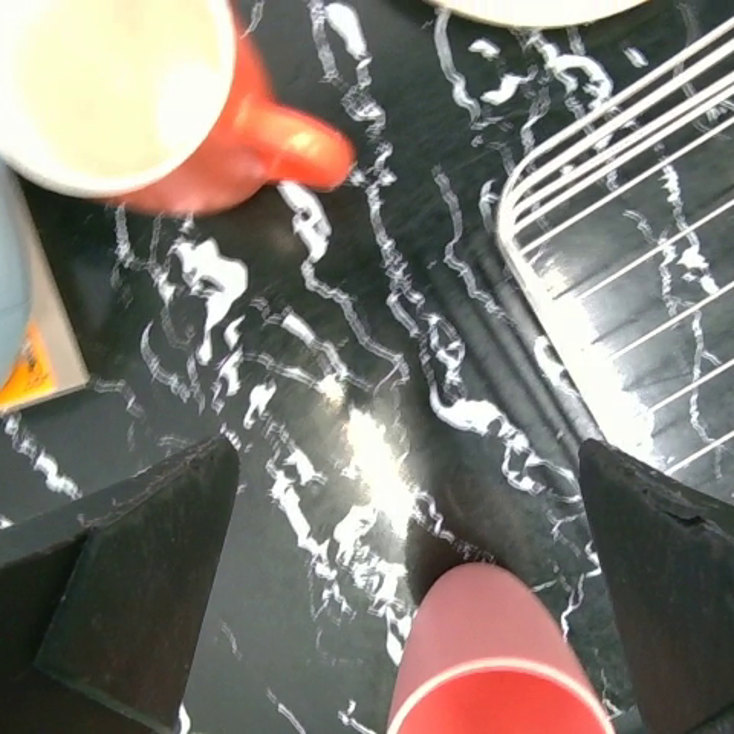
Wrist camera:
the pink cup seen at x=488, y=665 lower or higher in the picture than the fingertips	Lower.
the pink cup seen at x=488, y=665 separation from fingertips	8.9 cm.
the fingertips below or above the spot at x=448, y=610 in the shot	Above.
